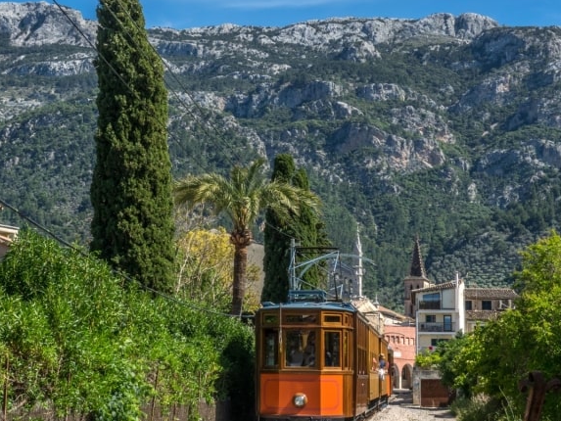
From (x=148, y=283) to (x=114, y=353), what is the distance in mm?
9092

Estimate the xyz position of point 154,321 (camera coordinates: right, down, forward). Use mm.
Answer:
(-2456, 2159, 20303)

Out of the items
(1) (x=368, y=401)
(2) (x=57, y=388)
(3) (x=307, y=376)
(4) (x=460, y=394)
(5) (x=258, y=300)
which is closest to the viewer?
(2) (x=57, y=388)

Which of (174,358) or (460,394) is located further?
(460,394)

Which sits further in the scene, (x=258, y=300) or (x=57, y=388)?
(x=258, y=300)

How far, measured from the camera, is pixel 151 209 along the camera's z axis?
2451cm

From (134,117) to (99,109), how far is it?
88cm

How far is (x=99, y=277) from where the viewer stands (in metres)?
18.6

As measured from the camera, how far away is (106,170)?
965 inches

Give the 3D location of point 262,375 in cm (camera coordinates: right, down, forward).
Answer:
(-41, 383, 2427)

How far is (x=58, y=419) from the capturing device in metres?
14.0

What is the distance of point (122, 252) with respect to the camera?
24218 millimetres

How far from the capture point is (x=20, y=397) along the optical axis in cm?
1301

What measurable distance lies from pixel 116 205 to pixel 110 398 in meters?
9.16

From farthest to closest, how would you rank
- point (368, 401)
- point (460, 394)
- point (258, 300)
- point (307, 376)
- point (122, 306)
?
point (258, 300), point (460, 394), point (368, 401), point (307, 376), point (122, 306)

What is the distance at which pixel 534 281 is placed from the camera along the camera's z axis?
29.2 meters

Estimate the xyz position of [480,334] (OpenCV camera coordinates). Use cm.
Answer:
(555, 344, 2905)

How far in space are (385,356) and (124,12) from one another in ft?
75.5

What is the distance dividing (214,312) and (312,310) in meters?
3.96

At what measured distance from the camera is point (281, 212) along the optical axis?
40.2 meters

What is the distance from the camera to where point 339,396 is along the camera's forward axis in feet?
79.2

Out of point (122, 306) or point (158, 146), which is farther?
point (158, 146)

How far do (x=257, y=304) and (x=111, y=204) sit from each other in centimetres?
3327
